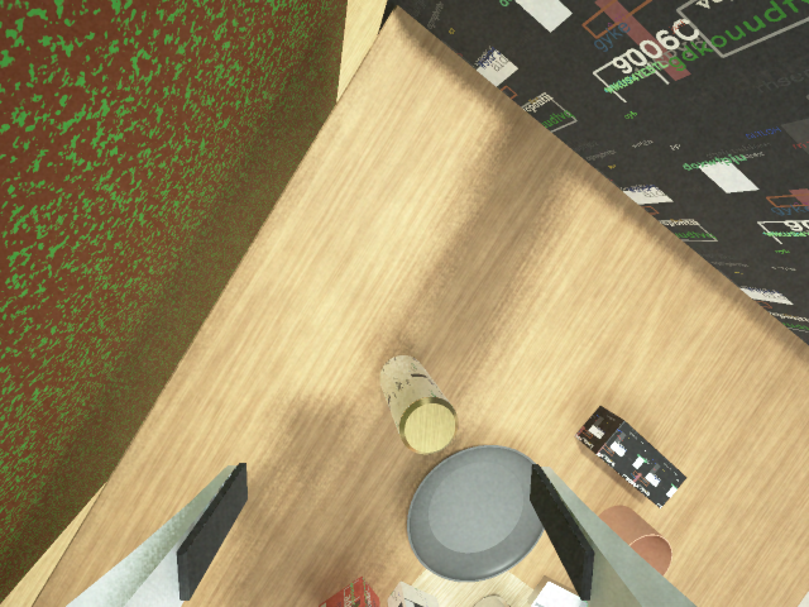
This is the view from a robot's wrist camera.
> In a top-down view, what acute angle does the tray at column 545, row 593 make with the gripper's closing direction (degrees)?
33 degrees.
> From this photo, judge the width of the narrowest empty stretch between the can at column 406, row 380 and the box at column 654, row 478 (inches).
8.8 in.
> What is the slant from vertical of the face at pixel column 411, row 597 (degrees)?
0 degrees.
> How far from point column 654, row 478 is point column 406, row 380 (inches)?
14.4 in.
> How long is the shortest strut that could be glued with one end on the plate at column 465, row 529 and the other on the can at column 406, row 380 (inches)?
3.4 in.
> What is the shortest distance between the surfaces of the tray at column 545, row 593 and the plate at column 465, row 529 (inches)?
2.5 in.
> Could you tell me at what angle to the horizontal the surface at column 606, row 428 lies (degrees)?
90 degrees.
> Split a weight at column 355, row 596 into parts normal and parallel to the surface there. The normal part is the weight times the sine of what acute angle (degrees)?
0 degrees.
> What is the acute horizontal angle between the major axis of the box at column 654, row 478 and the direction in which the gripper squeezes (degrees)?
40 degrees.
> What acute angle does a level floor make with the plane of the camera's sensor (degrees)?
15 degrees.
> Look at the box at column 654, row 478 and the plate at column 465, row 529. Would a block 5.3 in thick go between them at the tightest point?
No.
